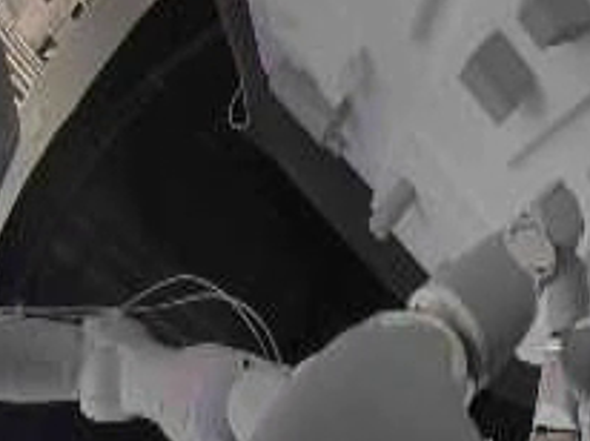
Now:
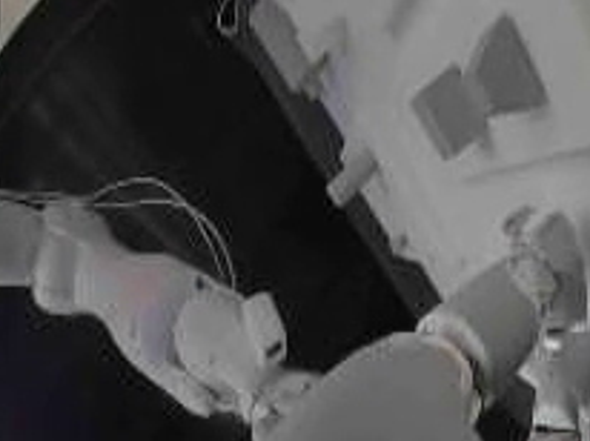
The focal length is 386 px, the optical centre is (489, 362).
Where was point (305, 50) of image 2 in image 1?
[327, 97]
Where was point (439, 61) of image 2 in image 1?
[477, 36]
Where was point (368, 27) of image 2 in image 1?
[392, 45]
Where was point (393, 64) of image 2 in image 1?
[423, 72]
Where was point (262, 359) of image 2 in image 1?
hidden
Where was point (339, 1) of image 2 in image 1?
[359, 32]
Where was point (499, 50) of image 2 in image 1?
out of view
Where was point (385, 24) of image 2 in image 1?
[414, 27]
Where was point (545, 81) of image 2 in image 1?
out of view
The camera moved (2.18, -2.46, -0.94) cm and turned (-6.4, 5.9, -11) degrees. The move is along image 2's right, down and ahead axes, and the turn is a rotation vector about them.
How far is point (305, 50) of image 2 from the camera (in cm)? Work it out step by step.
Match in image 1: (327, 97)
Lens distortion: too large to triangulate
Depth by eye ≈ 21.6 cm
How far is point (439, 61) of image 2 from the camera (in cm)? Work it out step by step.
Match in image 1: (477, 36)
Lens distortion: too large to triangulate
Depth by eye ≈ 12.7 cm
